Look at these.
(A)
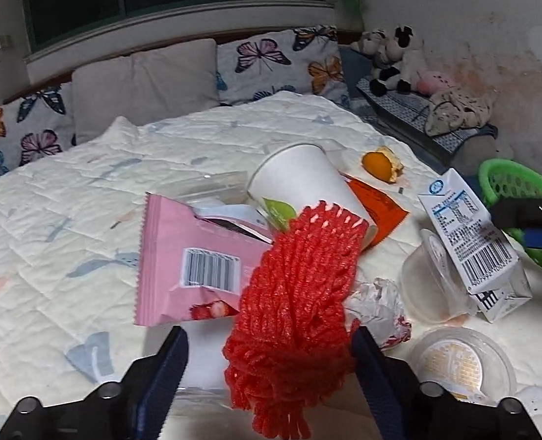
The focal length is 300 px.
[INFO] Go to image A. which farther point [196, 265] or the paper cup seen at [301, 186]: the paper cup seen at [301, 186]
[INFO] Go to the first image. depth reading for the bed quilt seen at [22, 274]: 238 millimetres
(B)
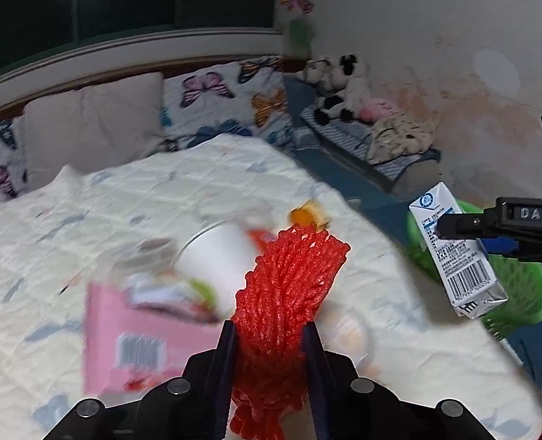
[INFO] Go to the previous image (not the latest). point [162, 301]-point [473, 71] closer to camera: point [162, 301]
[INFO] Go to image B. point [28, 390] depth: 170 millimetres
